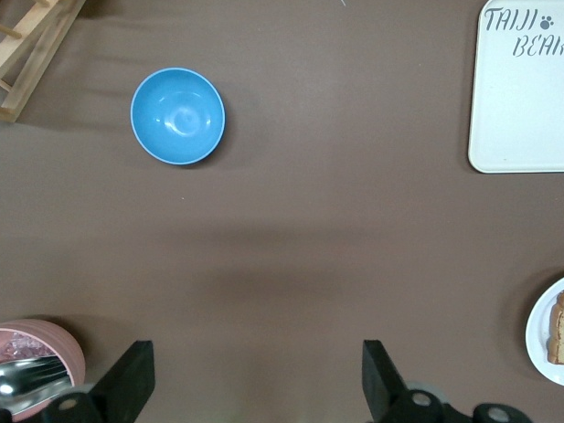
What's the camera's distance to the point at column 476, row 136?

about 0.56 metres

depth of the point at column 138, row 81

about 0.55 metres

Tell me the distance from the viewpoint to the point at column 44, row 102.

about 0.55 metres

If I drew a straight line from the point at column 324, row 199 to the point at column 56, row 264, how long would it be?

about 0.46 metres

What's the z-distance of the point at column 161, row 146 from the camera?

about 0.53 metres

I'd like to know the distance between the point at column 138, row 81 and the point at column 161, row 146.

about 0.11 metres

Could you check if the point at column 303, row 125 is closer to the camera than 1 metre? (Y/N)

Y

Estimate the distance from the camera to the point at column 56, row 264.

about 0.59 metres

